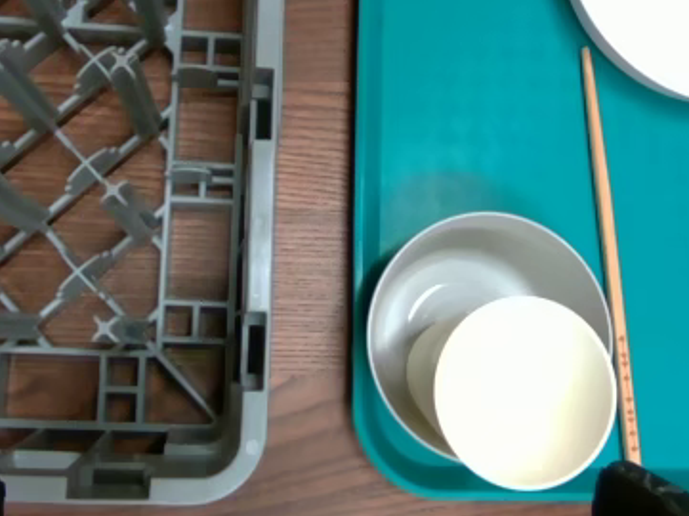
Prompt: Going to the wooden stick at (630, 438) and then back again, does the gripper move rightward first, in the camera's view?
(1) yes (2) no
Response: 1

Prompt: Which side border of the image, right or left, has less space between it and the grey bowl at (485, 257)?
(1) left (2) right
Response: 2

